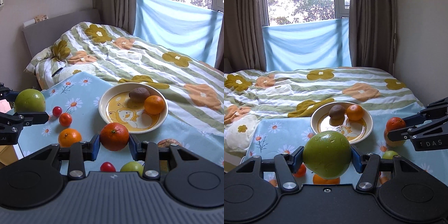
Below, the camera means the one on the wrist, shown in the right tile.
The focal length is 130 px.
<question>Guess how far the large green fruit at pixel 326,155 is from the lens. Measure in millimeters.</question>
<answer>111 millimeters</answer>
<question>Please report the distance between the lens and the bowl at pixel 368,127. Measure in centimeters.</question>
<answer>38.5 centimeters</answer>
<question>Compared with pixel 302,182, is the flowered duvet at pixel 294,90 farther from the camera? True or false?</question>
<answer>True</answer>
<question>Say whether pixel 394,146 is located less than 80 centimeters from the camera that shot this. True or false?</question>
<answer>True</answer>
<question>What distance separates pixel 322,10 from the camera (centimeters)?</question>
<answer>119.3 centimeters</answer>
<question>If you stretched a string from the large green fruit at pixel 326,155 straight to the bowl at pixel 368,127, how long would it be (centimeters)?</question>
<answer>29.5 centimeters</answer>
